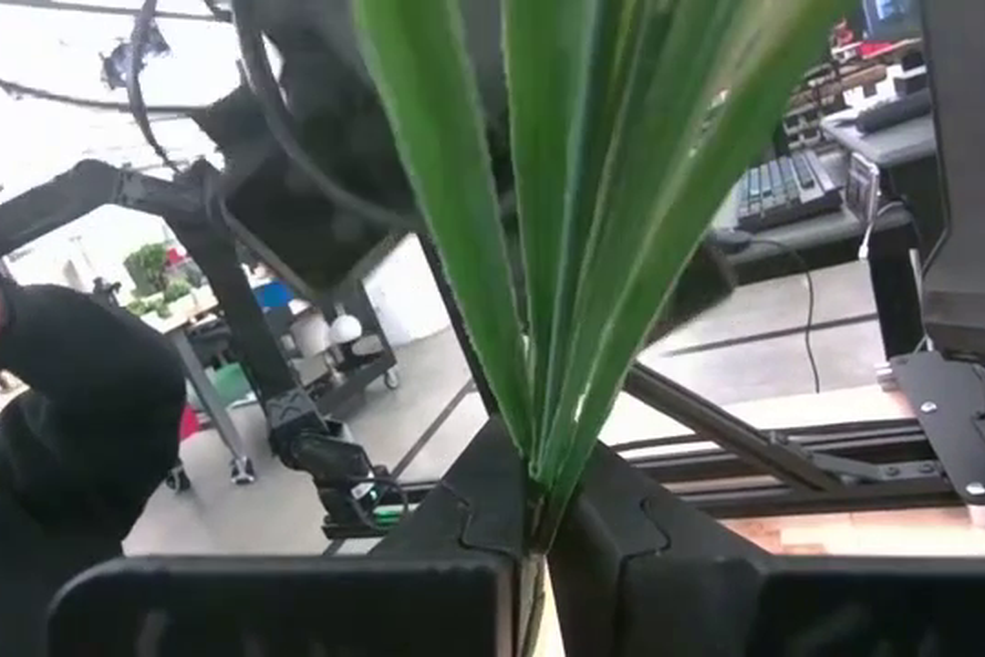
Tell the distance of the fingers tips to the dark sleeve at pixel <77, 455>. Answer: 445 mm, roughly.
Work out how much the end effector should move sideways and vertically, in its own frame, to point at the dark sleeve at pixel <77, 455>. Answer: Go 300 mm left and 180 mm down.
